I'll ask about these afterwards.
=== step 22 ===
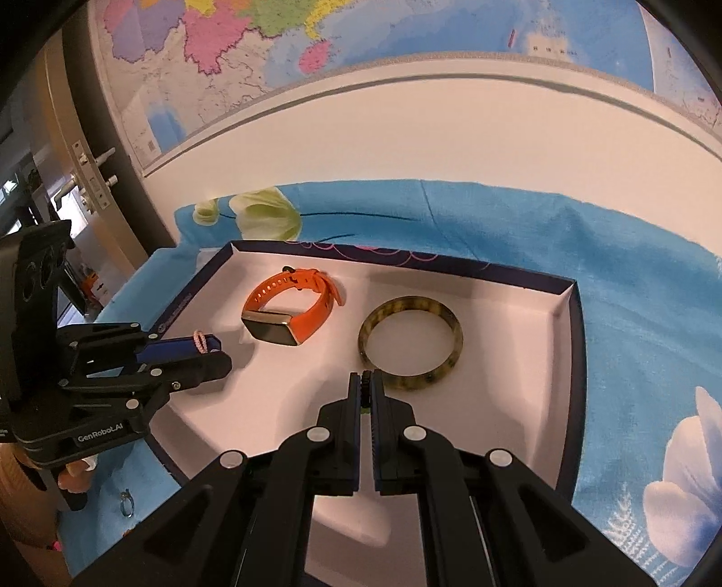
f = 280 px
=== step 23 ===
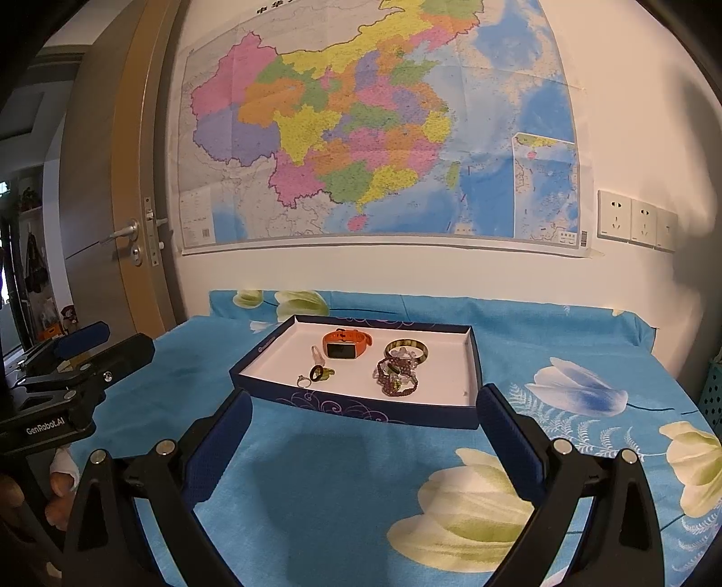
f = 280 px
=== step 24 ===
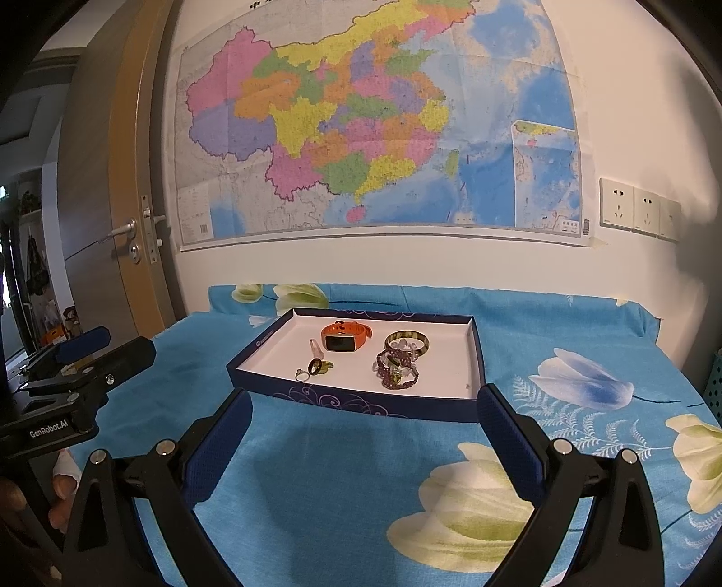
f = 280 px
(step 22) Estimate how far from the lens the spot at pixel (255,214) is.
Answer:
Its depth is about 31.4 cm.
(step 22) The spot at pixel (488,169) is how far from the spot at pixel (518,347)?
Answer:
I get 14.3 cm.
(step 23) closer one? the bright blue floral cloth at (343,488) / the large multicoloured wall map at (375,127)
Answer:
The bright blue floral cloth is closest.
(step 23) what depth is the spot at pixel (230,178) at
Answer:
Maybe 51.2 cm.
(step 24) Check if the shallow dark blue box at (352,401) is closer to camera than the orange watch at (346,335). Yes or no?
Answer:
yes
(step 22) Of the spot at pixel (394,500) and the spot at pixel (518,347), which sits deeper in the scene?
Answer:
The spot at pixel (518,347), it's more distant.
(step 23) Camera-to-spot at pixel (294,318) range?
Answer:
That's 47.3 cm.
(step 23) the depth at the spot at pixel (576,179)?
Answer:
Roughly 33.5 cm from the viewpoint.
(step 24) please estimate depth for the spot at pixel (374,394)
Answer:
Somewhere near 25.6 cm.
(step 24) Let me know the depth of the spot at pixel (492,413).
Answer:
Looks like 8.7 cm.
